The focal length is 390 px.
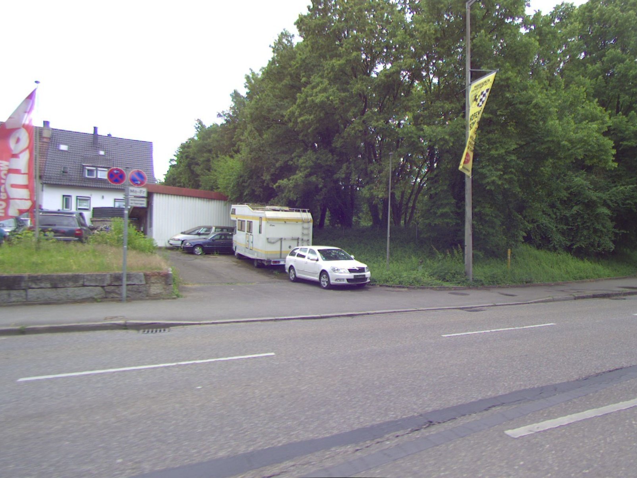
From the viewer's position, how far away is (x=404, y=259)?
16.9 m

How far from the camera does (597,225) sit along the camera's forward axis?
21769 millimetres

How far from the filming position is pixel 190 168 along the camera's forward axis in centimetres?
5673

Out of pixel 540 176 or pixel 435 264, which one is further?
pixel 540 176

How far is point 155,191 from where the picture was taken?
27806mm

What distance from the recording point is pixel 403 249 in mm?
19024

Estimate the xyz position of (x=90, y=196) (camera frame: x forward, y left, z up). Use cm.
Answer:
(4160, 2297, 416)

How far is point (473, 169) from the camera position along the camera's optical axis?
639 inches

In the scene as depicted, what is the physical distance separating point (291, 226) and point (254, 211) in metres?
2.04

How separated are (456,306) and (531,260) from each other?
11735 millimetres

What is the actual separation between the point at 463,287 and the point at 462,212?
16.4 ft

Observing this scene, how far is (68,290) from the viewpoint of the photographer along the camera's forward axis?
9.85 meters

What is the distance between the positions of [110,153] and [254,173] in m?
26.1

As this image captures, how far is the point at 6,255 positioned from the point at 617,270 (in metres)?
27.6

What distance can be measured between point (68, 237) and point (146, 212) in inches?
678

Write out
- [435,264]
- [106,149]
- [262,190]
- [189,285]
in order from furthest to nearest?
[106,149] > [262,190] > [435,264] > [189,285]

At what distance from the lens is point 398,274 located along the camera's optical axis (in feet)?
49.8

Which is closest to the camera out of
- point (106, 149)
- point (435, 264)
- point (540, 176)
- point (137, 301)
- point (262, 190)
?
point (137, 301)

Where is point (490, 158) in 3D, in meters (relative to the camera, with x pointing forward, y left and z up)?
(16.49, -7.47, 3.36)

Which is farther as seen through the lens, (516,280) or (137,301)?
(516,280)

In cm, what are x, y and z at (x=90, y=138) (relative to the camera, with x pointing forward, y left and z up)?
(4478, 2480, 1056)

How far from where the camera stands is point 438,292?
12.6 meters

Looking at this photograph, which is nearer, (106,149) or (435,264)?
(435,264)
